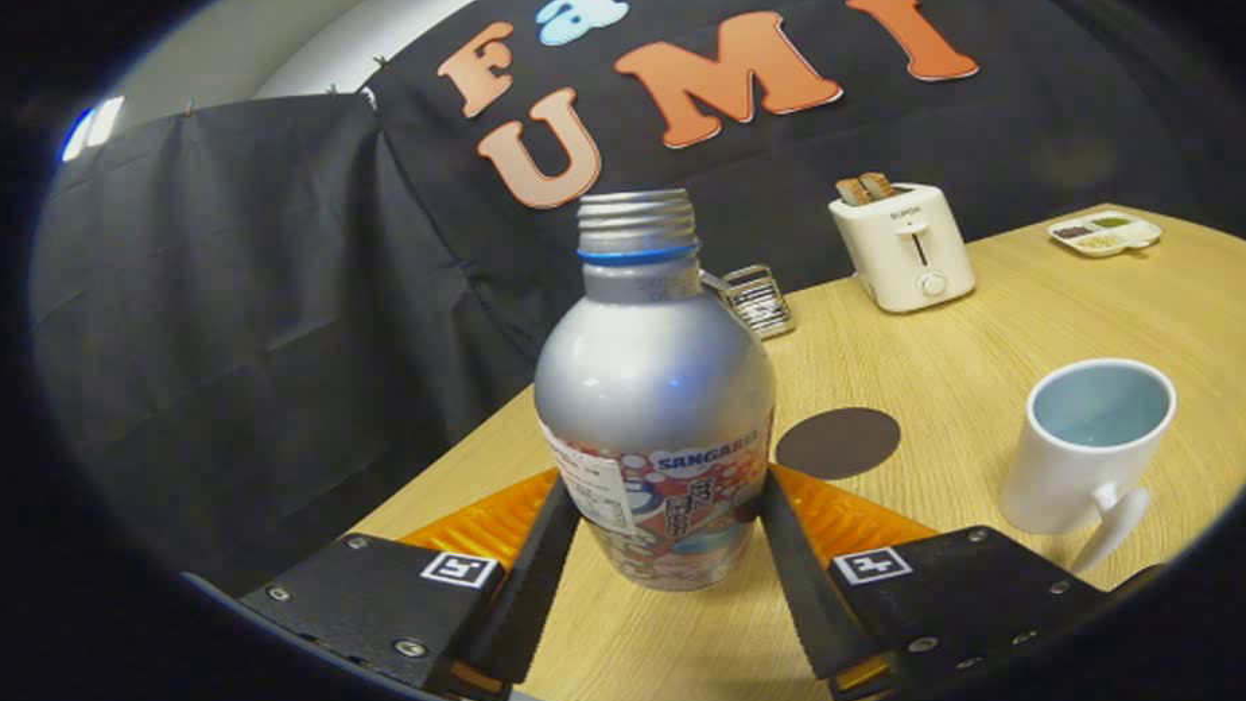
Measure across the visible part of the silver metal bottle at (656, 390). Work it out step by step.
Actual span ≈ 6.1 cm
Opposite edges: (535, 390), (773, 390)
Span in pixels = 773 - 535 = 238 px
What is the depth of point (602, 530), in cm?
12.2
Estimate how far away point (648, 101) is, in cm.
89.1
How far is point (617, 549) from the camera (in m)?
0.12
